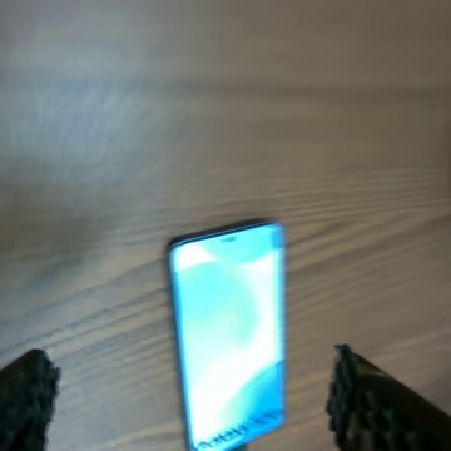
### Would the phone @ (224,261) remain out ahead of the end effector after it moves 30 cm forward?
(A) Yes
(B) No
(B) No

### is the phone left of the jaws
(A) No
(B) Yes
(A) No

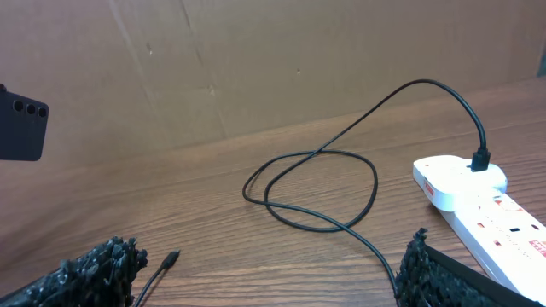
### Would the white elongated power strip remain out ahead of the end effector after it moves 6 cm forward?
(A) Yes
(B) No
(A) Yes

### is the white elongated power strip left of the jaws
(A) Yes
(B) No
(B) No

